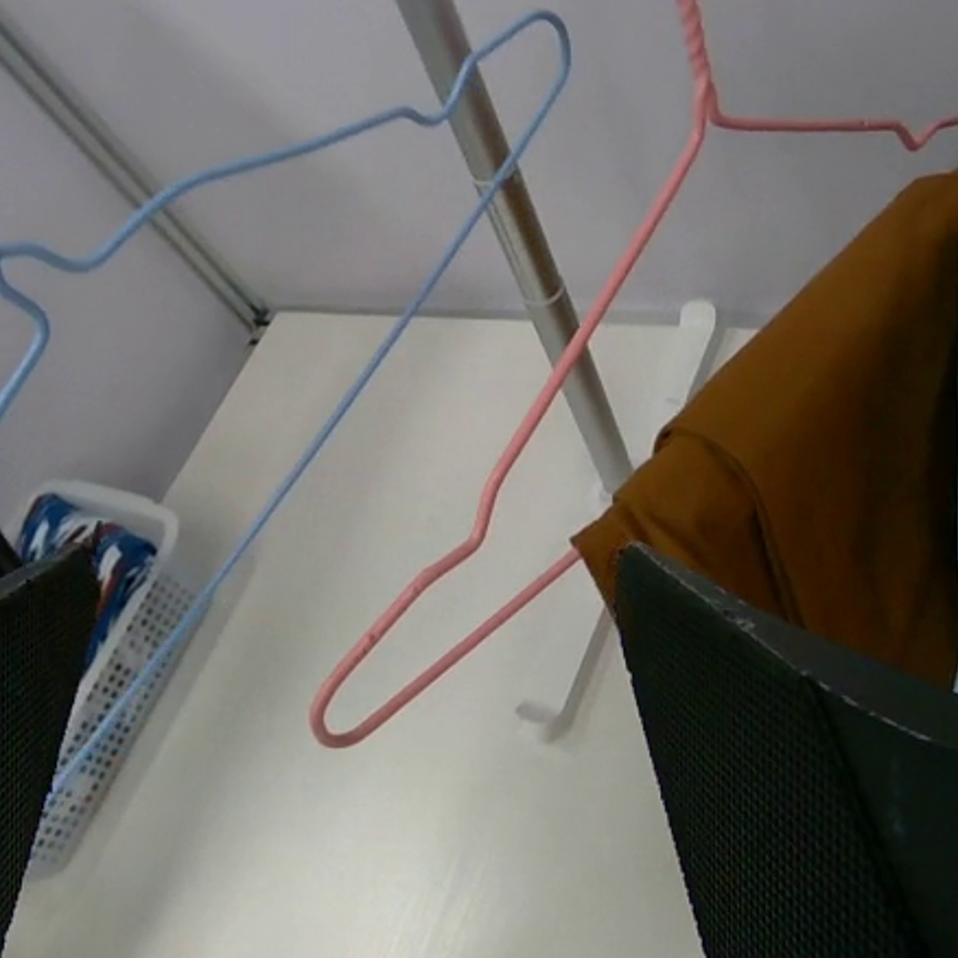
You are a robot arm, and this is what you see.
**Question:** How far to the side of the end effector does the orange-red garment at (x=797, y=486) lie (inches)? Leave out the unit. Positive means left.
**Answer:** -6.3

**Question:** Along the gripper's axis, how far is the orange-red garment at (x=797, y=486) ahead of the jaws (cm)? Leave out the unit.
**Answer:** 10.8

